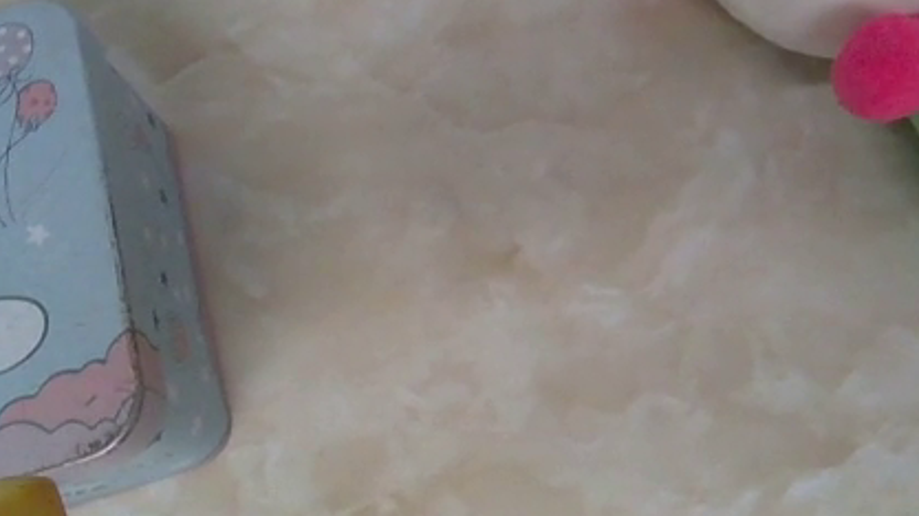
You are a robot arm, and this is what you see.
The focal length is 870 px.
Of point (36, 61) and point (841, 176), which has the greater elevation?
point (36, 61)
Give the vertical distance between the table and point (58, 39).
~75 mm
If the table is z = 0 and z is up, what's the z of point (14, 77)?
~75 mm
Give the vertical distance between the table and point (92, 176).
~75 mm
